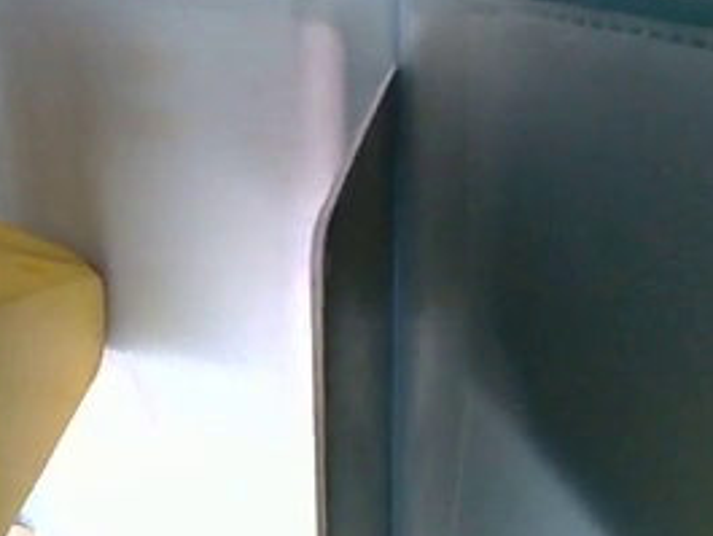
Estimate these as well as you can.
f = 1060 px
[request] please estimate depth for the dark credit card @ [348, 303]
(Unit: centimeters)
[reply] About 10.5 centimeters.
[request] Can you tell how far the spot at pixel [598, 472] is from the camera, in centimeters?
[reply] About 11.8 centimeters.
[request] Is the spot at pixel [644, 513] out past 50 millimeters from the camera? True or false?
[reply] True.
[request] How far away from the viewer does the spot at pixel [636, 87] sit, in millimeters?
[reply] About 103 millimeters.
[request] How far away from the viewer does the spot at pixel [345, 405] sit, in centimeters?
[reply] About 10.7 centimeters.
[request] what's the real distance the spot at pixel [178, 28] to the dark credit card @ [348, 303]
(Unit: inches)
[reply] About 1.8 inches.
